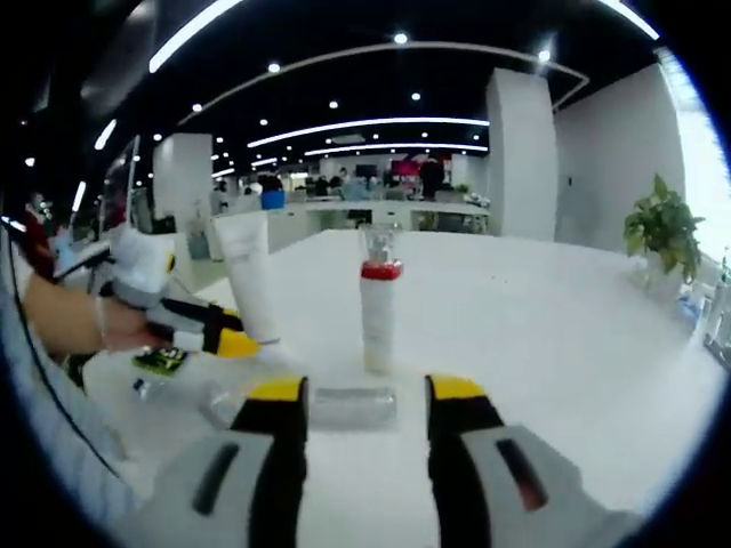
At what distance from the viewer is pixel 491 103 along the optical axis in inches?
86.14

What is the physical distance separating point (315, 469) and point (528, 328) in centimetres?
36.6

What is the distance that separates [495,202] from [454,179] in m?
2.62

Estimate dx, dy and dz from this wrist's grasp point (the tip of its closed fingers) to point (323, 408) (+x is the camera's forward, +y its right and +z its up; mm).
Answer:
(64, -51, -69)

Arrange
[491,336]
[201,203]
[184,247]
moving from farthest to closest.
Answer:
[201,203], [184,247], [491,336]

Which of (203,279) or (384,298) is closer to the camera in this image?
(384,298)

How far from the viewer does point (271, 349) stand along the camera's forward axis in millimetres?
316

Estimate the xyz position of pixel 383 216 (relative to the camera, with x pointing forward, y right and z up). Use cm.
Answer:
(242.4, 16.1, 57.9)

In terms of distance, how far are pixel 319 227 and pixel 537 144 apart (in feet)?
9.34

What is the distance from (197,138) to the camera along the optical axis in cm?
304.7

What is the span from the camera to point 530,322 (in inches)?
13.40

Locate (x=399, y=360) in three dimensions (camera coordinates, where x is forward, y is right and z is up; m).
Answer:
(0.293, 0.041, -0.114)

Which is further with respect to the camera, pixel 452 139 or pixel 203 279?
pixel 452 139

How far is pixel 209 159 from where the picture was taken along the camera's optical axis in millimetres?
3378

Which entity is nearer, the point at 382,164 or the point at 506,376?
the point at 506,376

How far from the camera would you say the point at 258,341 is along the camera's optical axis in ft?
0.85

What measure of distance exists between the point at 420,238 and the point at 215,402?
93.5 cm

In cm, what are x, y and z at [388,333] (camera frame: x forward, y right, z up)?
(24.0, 2.2, -6.4)

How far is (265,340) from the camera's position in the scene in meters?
0.26

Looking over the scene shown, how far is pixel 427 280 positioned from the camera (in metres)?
0.55

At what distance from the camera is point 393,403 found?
0.636 ft

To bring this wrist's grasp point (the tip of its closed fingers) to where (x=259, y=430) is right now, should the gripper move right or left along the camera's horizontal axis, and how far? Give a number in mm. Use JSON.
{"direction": "left", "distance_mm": 49}

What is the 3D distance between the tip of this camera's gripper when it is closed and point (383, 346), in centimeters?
11.9

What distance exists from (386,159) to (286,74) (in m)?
2.96

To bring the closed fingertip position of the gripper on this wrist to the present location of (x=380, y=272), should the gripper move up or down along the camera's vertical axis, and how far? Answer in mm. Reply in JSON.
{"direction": "up", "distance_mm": 55}

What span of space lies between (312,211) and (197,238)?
2335mm

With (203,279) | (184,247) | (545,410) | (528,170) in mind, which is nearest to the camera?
(545,410)
